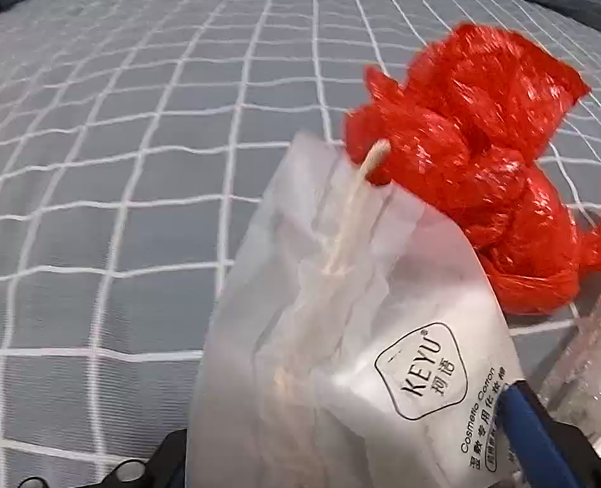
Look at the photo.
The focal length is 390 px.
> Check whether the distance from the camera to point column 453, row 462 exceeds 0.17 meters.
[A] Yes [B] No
[B]
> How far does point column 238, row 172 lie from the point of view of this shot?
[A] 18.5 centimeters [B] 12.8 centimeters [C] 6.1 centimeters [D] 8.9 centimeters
[A]
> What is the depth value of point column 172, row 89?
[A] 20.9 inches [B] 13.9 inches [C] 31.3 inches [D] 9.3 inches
[D]
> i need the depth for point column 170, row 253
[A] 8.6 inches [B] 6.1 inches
[B]
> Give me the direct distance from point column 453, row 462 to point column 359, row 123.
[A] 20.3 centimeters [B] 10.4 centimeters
[B]
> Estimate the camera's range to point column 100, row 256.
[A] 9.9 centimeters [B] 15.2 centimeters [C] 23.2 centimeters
[B]
